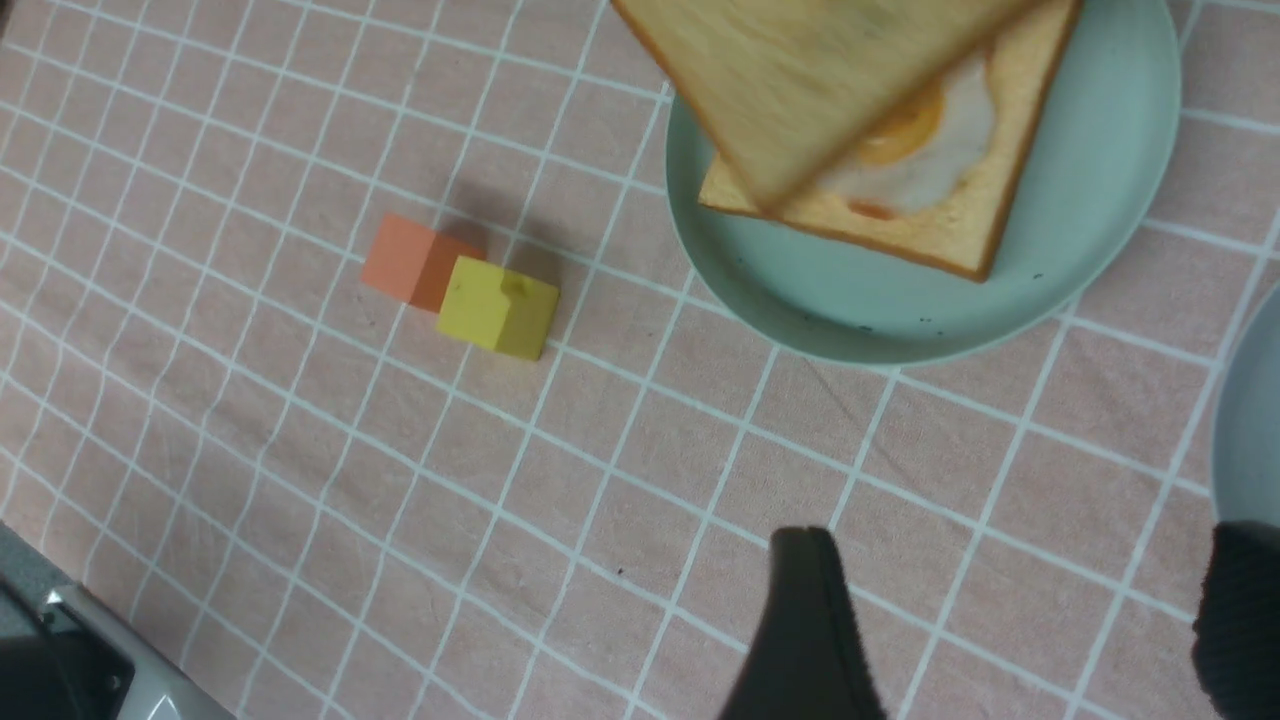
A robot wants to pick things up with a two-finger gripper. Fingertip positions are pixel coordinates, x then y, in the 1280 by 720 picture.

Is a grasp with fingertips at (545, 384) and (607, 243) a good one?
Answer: No

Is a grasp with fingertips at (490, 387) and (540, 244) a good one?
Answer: Yes

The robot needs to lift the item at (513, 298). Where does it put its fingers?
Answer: [[489, 372], [535, 257]]

